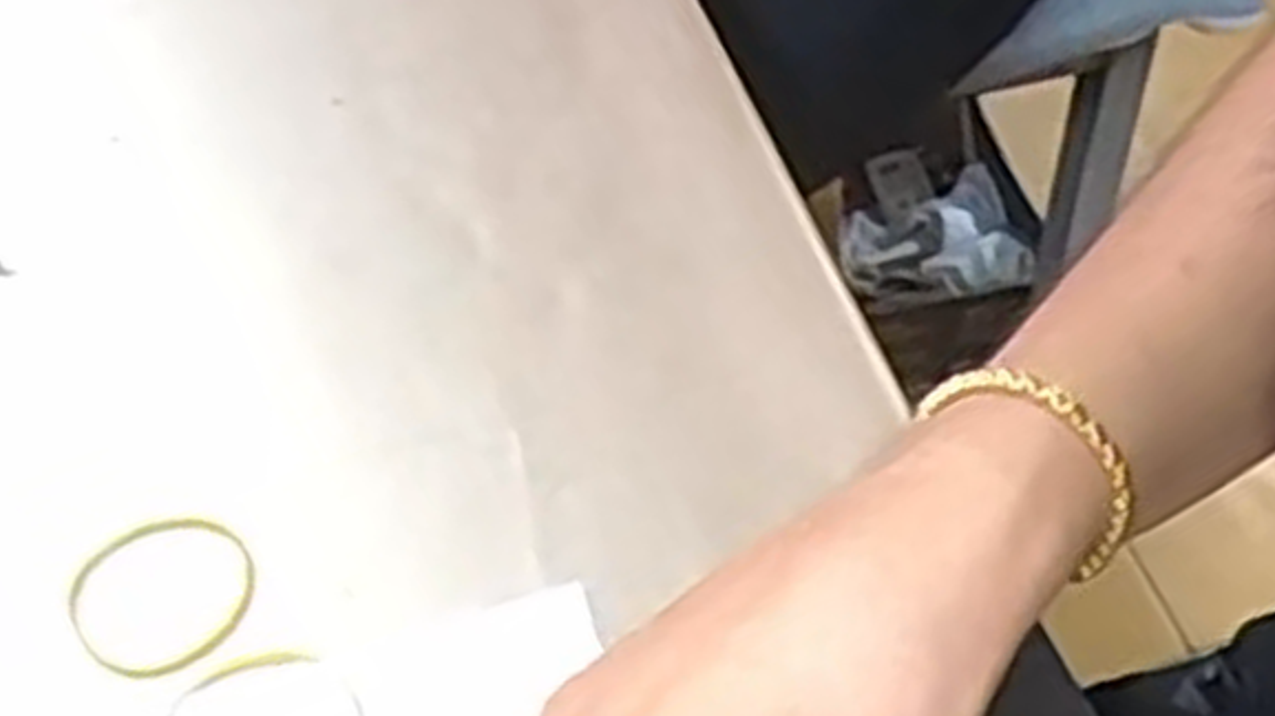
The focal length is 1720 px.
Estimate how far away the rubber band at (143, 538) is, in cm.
42.2
